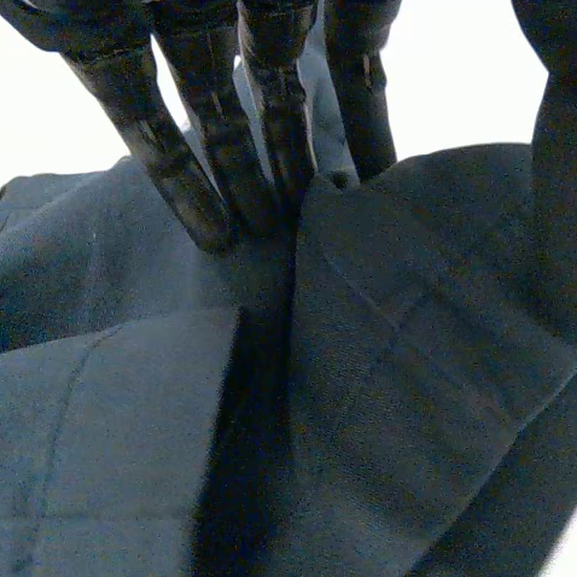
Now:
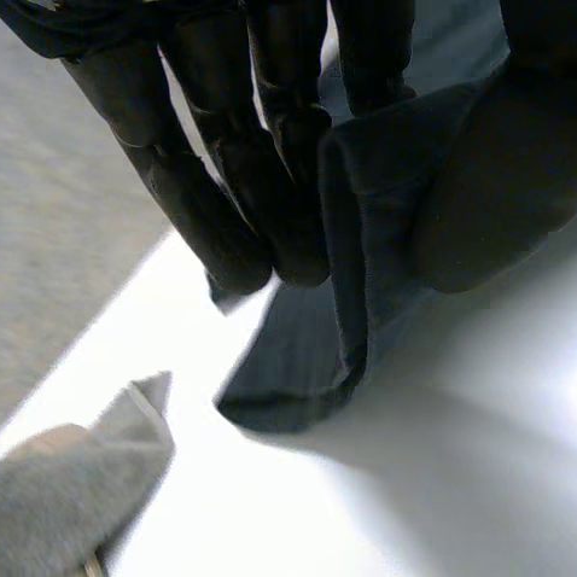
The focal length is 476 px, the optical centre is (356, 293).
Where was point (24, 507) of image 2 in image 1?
out of view
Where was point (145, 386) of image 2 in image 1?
out of view
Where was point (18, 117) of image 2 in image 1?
out of view
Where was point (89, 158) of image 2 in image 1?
out of view
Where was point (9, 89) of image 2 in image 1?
out of view
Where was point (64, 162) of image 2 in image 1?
out of view
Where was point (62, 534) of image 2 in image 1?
out of view
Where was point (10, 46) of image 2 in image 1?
out of view
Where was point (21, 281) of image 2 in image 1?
out of view
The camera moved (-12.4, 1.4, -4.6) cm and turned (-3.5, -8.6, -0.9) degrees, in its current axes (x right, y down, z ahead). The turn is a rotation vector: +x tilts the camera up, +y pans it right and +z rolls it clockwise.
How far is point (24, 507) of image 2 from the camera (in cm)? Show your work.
Match in image 1: out of view, so can't triangulate
Depth by eye ≈ 28.7 cm
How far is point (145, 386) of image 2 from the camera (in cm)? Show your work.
Match in image 1: out of view, so can't triangulate
Depth by eye ≈ 39.5 cm
